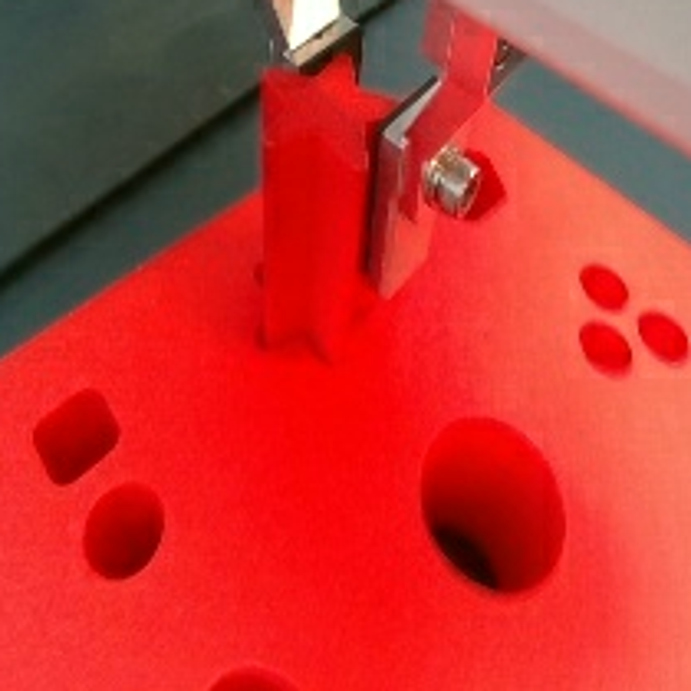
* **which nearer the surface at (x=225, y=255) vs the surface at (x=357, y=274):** the surface at (x=357, y=274)
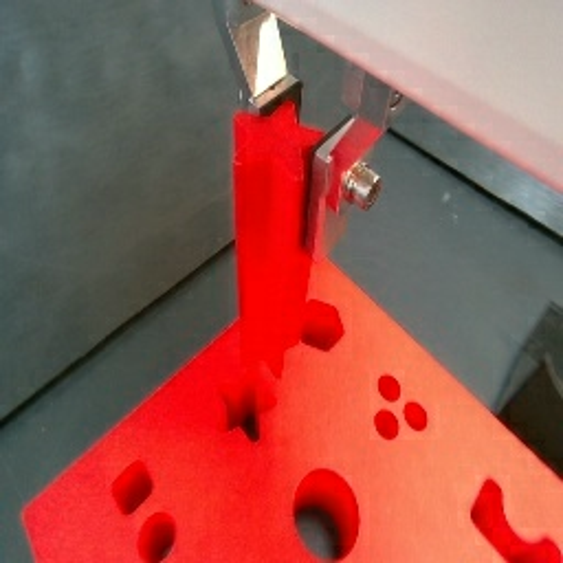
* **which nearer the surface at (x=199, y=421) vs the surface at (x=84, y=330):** the surface at (x=199, y=421)
